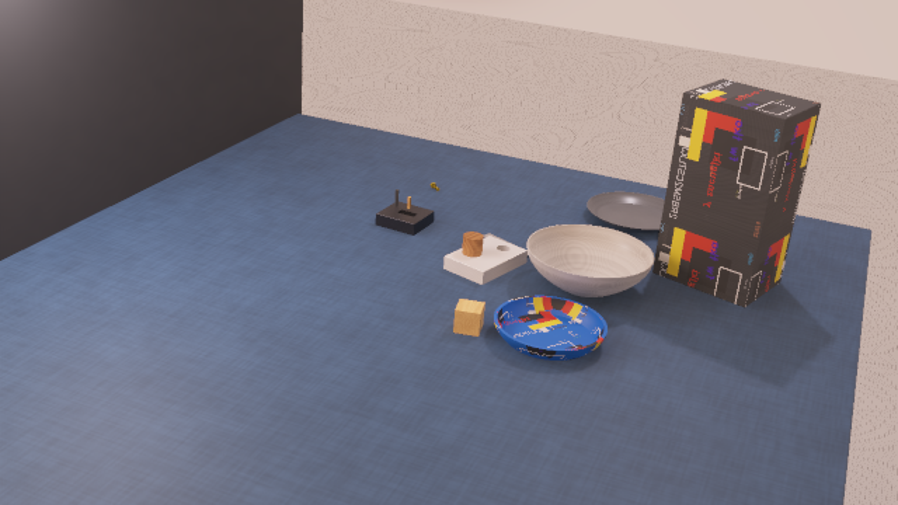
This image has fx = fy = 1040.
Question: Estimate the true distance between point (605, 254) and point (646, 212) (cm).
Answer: 22.2 cm

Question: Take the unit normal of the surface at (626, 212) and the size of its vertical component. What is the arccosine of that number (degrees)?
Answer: 0°

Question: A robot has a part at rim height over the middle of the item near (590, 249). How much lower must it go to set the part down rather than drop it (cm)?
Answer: 4.8 cm

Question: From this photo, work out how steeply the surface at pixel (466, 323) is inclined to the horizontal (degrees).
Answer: 90°

